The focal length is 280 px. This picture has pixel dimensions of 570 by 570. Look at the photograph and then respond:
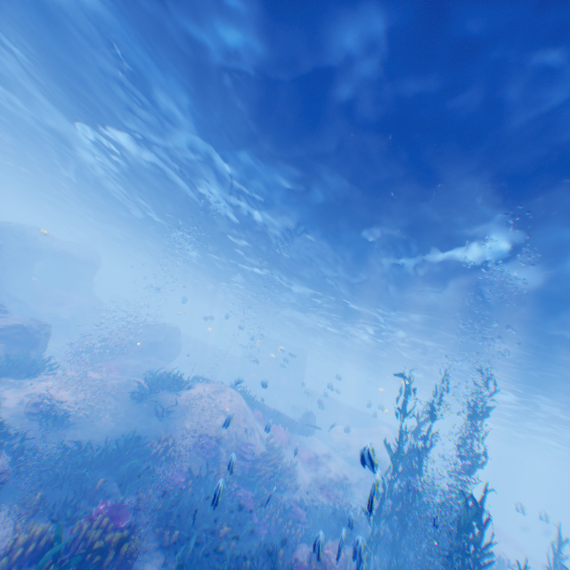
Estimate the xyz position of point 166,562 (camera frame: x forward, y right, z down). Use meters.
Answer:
(7.14, -2.96, 6.95)

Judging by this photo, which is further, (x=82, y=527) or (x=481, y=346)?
(x=481, y=346)

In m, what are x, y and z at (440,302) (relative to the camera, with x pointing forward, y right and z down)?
(15.70, 8.56, 0.96)

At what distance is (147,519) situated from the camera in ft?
28.6

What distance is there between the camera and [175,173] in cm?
1547

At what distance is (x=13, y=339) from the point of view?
49.0 ft

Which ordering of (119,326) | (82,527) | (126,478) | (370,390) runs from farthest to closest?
(370,390)
(119,326)
(126,478)
(82,527)

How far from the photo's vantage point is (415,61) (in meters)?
6.38

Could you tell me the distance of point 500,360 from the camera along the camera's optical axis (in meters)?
19.3

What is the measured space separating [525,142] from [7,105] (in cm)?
2526

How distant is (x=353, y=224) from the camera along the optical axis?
12.8 m

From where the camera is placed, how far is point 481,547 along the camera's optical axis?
715 centimetres

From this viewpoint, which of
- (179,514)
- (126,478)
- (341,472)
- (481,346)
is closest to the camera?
(179,514)

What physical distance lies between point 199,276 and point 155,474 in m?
28.0

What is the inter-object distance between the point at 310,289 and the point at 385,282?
7589 mm

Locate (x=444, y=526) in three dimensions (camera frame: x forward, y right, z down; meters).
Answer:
(9.59, 5.38, 8.13)

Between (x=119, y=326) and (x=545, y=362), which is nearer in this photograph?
(x=545, y=362)

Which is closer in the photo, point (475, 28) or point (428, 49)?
point (475, 28)

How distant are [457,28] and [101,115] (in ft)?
48.4

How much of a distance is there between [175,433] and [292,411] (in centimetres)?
2603

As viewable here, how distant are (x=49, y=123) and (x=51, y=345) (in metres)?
17.1

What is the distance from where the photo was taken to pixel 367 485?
2202 cm

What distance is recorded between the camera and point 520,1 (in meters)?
4.96
